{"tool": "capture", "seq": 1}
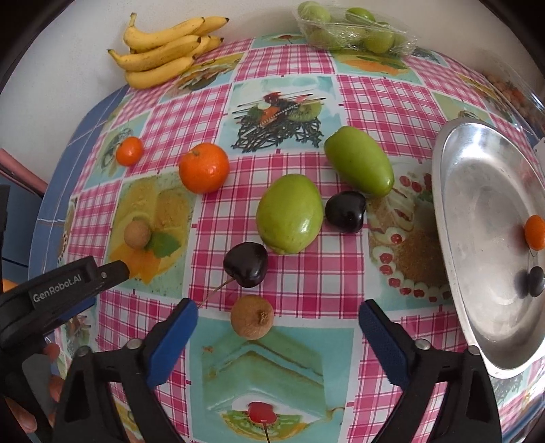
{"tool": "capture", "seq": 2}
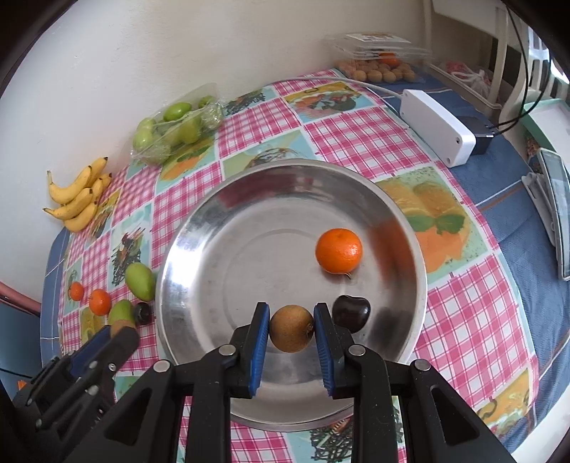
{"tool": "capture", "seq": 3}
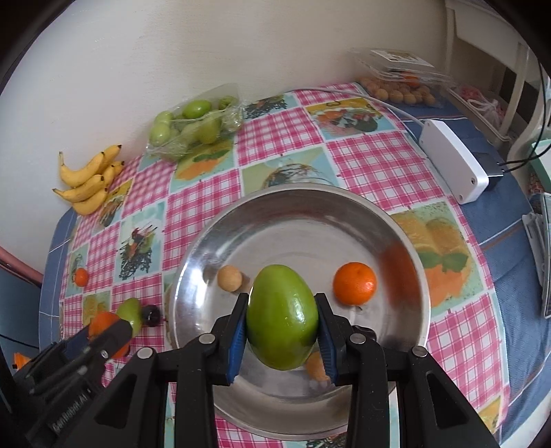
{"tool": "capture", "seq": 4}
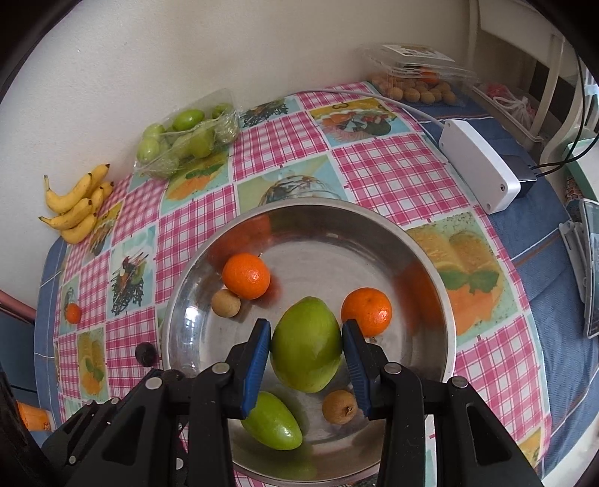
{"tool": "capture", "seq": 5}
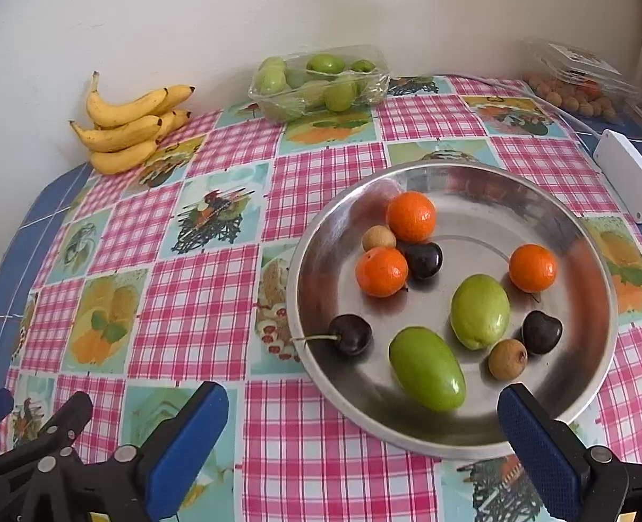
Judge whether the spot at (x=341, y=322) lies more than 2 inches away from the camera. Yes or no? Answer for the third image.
yes
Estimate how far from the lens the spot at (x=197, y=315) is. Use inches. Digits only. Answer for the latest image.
10.3
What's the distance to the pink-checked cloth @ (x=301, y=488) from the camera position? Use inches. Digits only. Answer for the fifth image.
6.5
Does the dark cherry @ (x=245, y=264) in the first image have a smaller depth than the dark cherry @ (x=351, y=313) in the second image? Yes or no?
yes
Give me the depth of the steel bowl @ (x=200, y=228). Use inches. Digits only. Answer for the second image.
8.5
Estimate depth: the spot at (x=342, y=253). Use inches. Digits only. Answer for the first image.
5.2
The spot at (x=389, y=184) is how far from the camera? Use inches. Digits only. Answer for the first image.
4.5
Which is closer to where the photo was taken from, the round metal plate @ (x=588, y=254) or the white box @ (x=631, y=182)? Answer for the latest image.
round metal plate
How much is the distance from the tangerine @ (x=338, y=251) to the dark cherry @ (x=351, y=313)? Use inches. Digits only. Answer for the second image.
1.8
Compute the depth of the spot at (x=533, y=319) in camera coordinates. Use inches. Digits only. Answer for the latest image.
6.9
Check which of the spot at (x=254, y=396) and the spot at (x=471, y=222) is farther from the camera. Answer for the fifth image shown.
spot at (x=471, y=222)
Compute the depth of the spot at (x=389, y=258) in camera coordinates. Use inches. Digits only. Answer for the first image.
5.0
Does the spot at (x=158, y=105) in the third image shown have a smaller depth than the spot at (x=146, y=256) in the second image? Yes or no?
no
